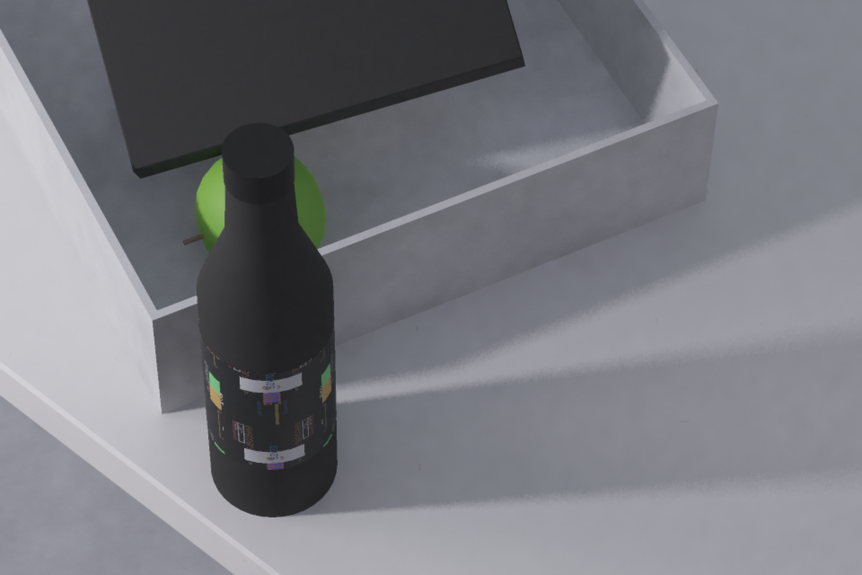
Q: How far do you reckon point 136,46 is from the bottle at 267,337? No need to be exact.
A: 0.2 metres
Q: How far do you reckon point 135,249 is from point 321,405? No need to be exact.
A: 0.2 metres
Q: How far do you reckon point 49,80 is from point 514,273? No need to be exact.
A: 0.3 metres
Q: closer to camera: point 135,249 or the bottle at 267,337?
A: The bottle at 267,337
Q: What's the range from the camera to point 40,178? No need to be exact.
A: 1.5 metres
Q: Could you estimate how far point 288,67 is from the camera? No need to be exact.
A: 1.5 metres
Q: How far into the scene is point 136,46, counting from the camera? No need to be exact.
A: 1.5 metres
